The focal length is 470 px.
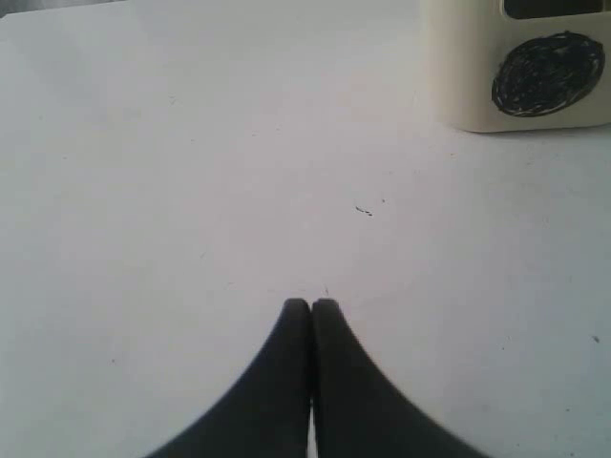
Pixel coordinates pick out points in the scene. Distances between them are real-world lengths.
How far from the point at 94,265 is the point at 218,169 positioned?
79 millimetres

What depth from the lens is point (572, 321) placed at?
0.17 meters

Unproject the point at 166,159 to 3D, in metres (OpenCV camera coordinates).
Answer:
(-0.079, -0.028, 0.270)

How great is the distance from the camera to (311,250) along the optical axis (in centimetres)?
21.1

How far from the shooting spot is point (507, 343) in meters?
0.17

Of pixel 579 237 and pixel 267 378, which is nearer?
pixel 267 378

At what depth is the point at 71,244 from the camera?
0.781 ft

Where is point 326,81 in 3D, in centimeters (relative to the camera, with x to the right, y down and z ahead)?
(1.4, -7.9, 29.6)

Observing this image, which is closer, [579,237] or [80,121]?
[579,237]

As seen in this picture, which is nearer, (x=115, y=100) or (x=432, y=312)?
(x=432, y=312)

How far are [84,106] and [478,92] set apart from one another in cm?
25.2

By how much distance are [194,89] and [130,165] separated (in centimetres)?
7.5

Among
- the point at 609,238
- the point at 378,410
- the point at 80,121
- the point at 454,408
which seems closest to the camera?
the point at 378,410

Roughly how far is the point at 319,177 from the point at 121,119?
0.479 ft

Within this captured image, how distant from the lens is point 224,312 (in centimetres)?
19.7

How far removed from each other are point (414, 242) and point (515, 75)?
8.6 cm

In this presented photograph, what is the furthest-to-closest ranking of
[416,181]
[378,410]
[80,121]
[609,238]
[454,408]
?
[80,121] > [416,181] > [609,238] > [454,408] > [378,410]

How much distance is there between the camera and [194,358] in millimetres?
185

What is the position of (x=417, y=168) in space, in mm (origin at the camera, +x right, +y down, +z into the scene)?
(57, -20, 234)

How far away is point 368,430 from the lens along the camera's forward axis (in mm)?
64

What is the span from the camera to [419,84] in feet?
0.91

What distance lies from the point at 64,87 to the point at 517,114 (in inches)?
11.91

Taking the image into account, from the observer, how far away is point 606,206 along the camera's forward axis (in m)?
0.20
